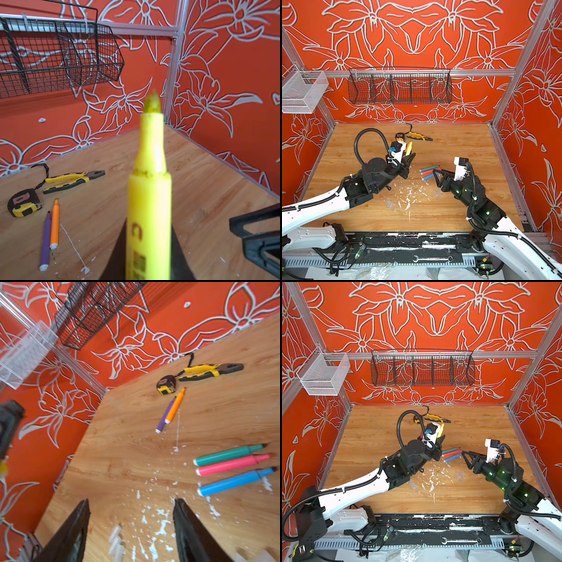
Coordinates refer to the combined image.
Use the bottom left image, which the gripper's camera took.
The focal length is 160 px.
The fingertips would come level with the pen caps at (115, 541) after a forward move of 0.13 m.
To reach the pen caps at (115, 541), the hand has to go left.
